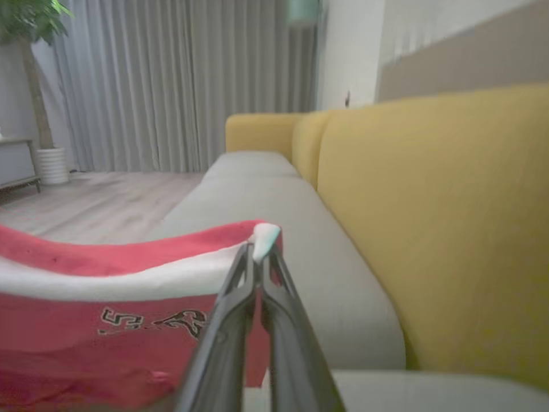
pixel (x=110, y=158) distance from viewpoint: 3.5 meters
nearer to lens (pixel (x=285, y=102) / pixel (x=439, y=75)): pixel (x=439, y=75)
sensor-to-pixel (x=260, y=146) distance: 2.7 meters
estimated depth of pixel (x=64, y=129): 3.3 meters
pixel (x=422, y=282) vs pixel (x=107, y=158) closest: pixel (x=422, y=282)
